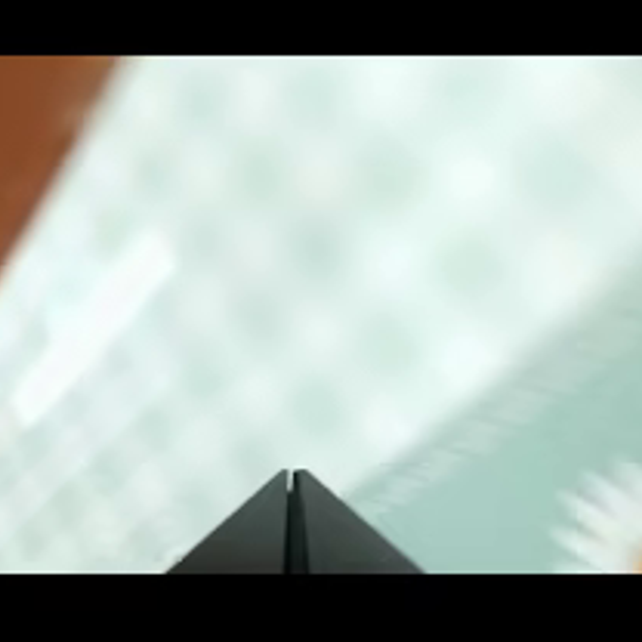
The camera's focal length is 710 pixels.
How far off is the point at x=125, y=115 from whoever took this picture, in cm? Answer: 61.0 cm or so.
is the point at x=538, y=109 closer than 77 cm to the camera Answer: Yes
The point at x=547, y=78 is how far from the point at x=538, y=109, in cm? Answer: roughly 1.8 cm
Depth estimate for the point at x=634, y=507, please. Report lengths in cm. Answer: Roughly 41.2 cm.
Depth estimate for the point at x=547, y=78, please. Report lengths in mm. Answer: It's about 443 mm away.
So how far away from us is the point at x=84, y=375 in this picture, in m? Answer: The point at x=84, y=375 sits about 0.657 m away.
